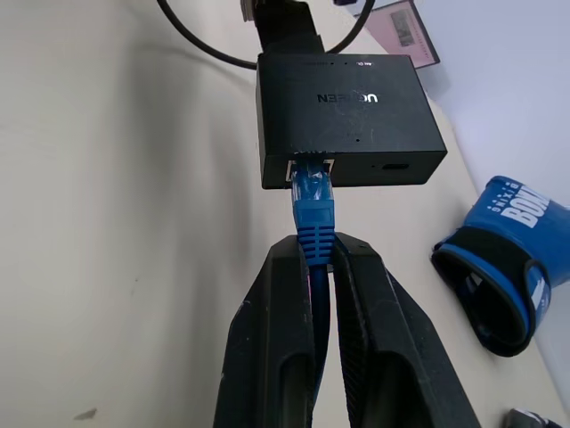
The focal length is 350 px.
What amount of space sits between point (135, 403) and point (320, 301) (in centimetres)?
8.2

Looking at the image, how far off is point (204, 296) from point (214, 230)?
0.123 feet

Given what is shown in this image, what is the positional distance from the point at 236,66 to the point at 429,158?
7.83 inches

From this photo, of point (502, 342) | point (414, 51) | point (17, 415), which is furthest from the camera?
point (414, 51)

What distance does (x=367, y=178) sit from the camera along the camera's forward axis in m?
0.117

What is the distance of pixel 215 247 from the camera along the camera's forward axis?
18.4 centimetres

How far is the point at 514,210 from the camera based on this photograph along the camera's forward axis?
0.404 m

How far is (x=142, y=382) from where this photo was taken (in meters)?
0.129

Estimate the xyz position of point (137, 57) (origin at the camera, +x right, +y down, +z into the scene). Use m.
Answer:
(-0.082, -0.090, 0.201)

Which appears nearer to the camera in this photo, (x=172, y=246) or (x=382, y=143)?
(x=382, y=143)

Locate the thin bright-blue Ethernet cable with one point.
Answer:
(312, 209)

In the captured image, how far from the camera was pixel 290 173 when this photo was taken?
0.359ft

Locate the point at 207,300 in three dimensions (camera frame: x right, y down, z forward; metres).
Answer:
(-0.034, 0.041, 0.165)

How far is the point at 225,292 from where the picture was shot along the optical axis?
175mm

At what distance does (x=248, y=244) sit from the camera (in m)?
0.201

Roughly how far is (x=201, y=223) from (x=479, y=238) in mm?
317

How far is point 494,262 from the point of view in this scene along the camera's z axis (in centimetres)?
34.9

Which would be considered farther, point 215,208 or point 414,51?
point 414,51
